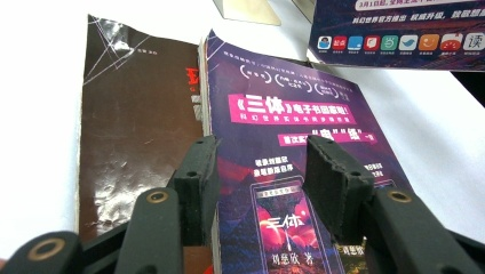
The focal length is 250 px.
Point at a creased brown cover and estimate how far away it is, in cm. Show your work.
Position in the image: (132, 137)
Endpoints: (81, 127), (201, 132)
Size in the image = sqrt((201 - 81)**2 + (132 - 127)**2) = 120 px
True size ~ 6.8 cm
Distance = focal length * true size / size in the image = 250 * 6.8 / 120 = 14.2 cm
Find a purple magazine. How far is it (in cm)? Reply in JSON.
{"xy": [286, 114], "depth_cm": 19.6}
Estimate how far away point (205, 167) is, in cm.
7.8
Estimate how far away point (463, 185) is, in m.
0.27
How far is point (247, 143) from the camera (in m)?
0.16
